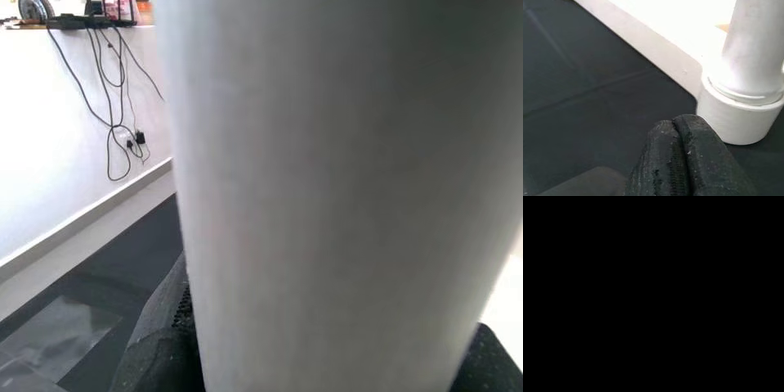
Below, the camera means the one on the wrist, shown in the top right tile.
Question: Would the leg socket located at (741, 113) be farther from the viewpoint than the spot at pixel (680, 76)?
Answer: Nope.

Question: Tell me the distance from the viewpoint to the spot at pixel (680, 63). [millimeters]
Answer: 215 millimeters.

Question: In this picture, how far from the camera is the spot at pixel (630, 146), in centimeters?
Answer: 17.5 centimeters.

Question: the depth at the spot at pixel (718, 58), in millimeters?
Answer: 173 millimeters.

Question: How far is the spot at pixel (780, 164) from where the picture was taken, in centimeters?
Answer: 16.9 centimeters.

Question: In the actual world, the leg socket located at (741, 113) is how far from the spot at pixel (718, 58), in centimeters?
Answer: 4.0 centimeters.

